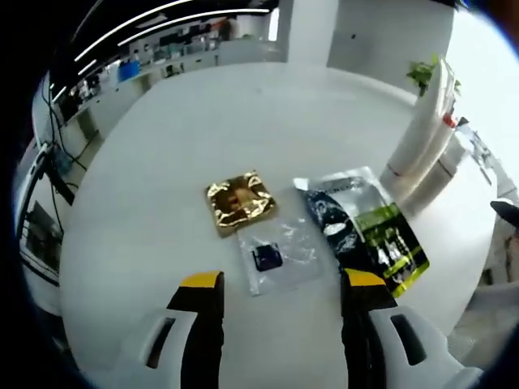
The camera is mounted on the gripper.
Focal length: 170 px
Question: Pushing the silver pouch in a straight line until it touches the shiny gold packet at x=238, y=201: which way does the silver pouch travel in the camera's view, right or left?
Answer: left

Question: From the viewpoint of someone looking back toward the camera, is the silver pouch left of the shiny gold packet at x=238, y=201?
Answer: yes

